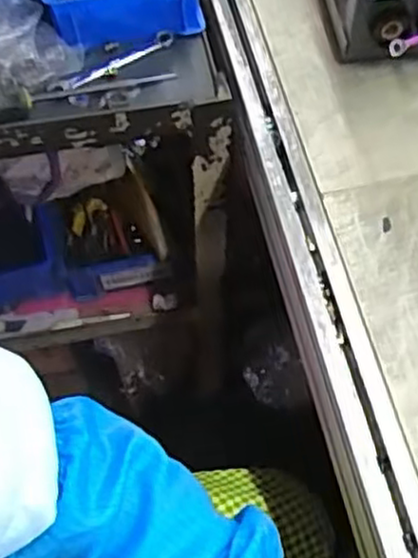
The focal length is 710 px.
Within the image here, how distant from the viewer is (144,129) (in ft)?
2.177

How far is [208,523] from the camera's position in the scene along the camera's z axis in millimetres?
370

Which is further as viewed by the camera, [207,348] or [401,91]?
[207,348]

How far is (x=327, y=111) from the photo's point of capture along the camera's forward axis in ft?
2.187

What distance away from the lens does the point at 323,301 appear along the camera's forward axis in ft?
1.870

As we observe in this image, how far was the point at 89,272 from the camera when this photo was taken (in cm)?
94.2

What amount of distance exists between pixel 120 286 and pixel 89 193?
136 mm

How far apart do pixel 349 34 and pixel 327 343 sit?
1.023 feet

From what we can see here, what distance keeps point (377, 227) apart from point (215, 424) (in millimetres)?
743

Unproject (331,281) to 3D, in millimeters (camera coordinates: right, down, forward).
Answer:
(101, 2, 583)

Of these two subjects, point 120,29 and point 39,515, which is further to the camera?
point 120,29

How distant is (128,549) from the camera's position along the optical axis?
0.343m

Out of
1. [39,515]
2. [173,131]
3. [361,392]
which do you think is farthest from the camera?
[173,131]

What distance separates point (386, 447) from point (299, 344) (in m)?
0.102

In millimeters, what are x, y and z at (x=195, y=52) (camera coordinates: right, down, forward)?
(-13, -216, 689)

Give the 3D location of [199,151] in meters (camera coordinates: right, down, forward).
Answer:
(-0.008, -0.125, 0.705)

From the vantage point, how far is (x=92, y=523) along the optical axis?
32.9cm

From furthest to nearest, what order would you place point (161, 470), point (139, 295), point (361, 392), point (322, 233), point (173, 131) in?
1. point (139, 295)
2. point (173, 131)
3. point (322, 233)
4. point (361, 392)
5. point (161, 470)

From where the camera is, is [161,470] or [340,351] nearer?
[161,470]

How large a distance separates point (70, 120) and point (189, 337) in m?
0.665

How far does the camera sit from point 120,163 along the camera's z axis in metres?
0.975

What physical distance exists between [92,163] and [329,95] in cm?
35.8

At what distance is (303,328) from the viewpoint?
55.8 cm
